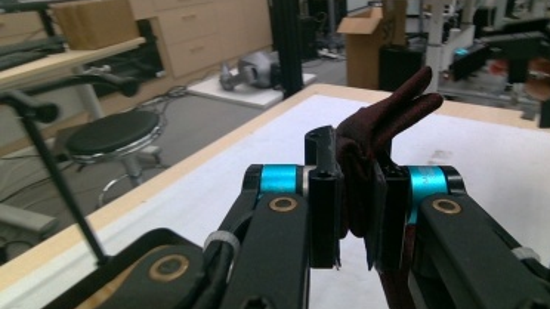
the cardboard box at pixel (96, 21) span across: 0.18 m
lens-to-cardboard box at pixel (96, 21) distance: 1.30 m
